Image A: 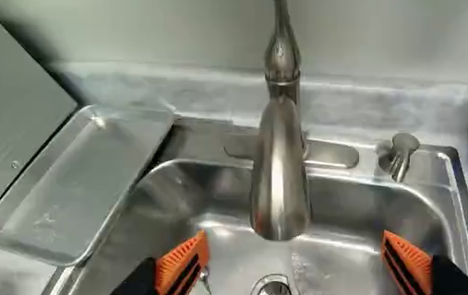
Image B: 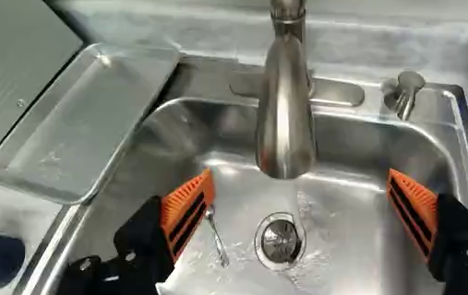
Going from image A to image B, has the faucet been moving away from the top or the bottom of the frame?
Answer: The bottom
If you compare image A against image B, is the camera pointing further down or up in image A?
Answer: Up
